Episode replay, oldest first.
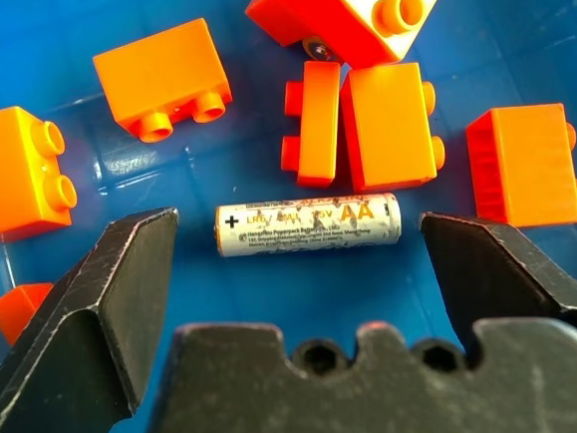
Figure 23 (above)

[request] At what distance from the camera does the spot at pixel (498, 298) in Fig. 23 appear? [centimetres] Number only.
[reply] 7.4
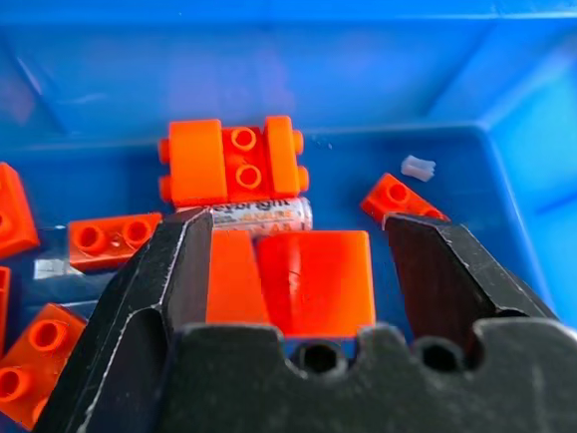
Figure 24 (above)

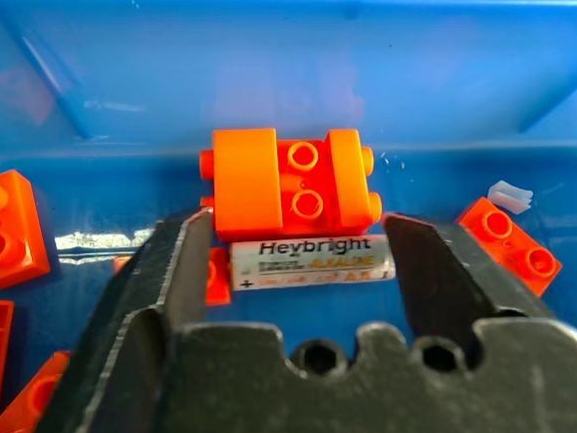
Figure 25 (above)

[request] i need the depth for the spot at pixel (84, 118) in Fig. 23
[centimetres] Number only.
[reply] 11.4
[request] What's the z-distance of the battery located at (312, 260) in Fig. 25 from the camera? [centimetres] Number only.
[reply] 11.5
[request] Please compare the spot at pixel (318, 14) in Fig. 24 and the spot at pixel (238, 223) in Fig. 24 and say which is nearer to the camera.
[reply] spot at pixel (318, 14) in Fig. 24
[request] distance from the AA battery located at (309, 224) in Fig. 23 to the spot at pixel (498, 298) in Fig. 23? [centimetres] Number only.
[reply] 4.5
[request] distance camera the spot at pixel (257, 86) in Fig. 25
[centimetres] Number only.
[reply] 10.3
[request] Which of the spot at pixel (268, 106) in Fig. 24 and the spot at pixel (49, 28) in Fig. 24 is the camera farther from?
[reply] spot at pixel (268, 106) in Fig. 24
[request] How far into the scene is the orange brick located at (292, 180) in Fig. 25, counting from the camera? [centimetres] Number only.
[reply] 11.5
